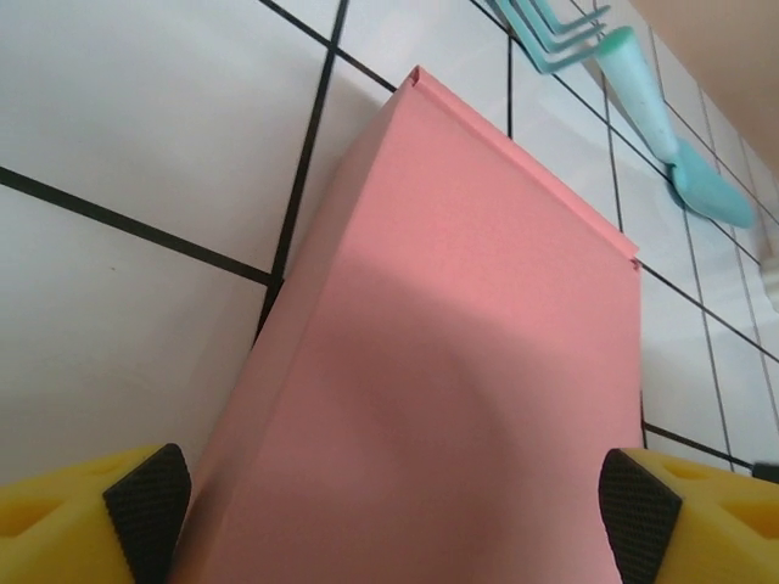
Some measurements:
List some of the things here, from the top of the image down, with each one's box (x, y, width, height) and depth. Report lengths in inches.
1. turquoise toy rake: [493, 0, 114, 74], 11.3 in
2. turquoise toy shovel: [595, 27, 160, 201], 11.8 in
3. pink box: [173, 68, 467, 516], 4.7 in

